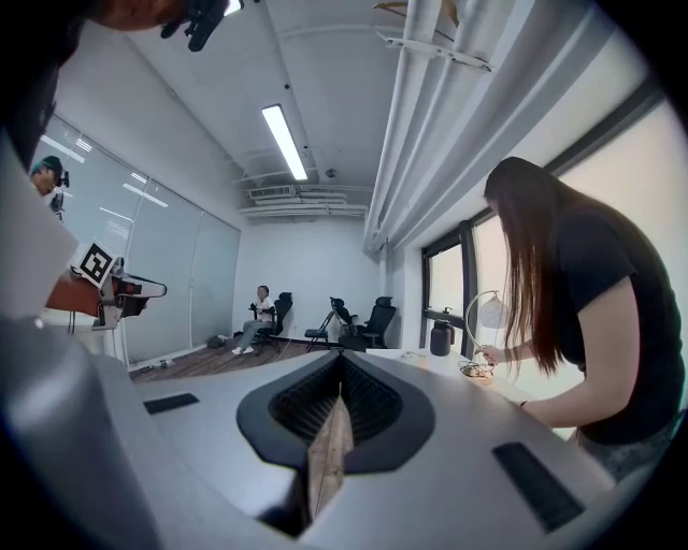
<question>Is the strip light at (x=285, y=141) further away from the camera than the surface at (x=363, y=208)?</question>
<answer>No.</answer>
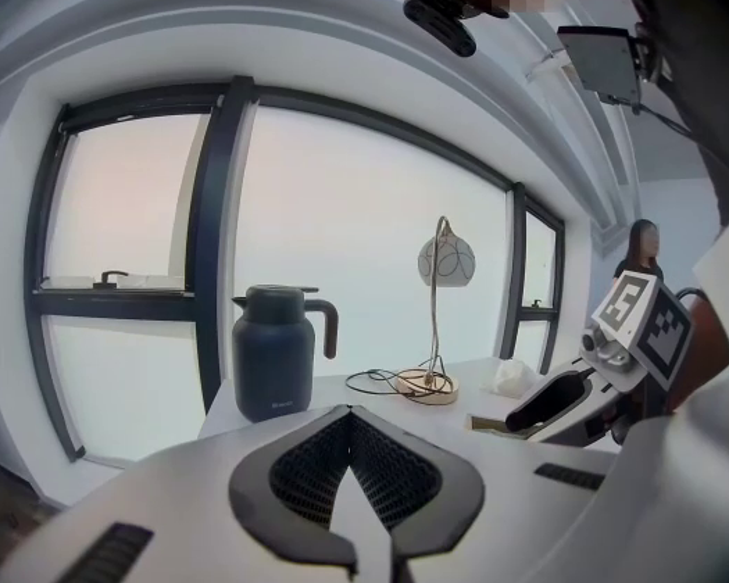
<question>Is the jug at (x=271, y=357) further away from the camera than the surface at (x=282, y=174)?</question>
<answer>No.</answer>
